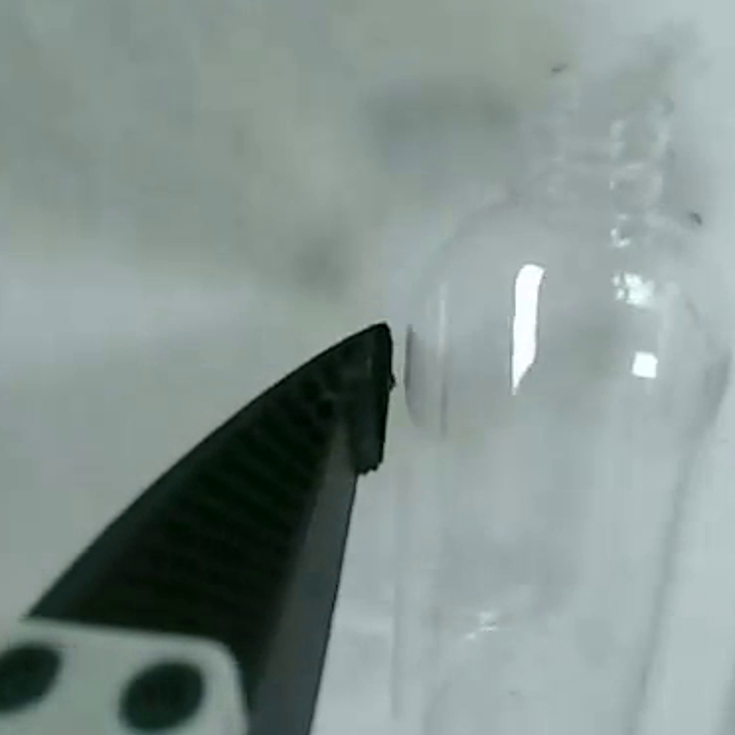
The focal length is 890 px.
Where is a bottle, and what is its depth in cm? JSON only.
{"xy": [568, 346], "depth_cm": 14.0}
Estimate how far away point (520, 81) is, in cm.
12.6
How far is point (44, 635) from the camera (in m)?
0.076
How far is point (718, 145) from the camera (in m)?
0.135
